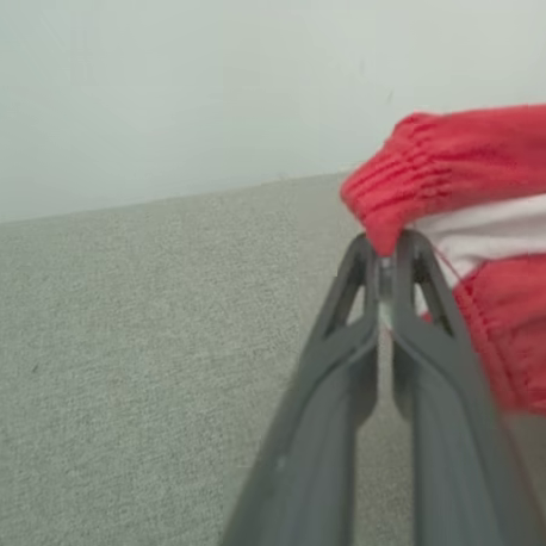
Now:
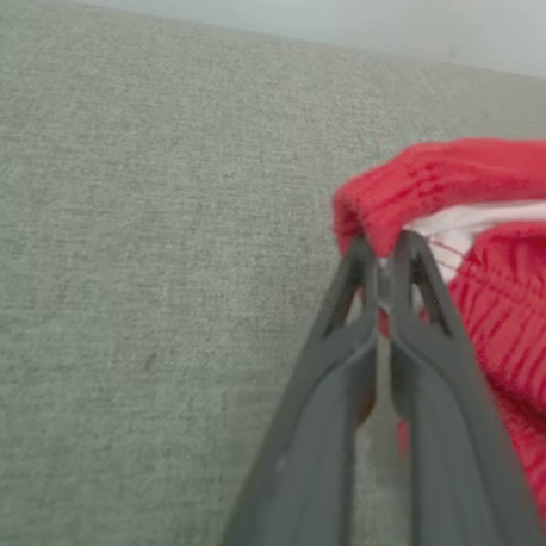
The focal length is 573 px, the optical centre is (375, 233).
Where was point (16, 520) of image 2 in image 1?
out of view
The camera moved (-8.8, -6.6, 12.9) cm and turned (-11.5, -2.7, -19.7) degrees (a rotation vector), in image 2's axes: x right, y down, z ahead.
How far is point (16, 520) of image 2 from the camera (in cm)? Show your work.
Same point in image 1: out of view, so can't triangulate
Depth by eye ≈ 8.8 cm
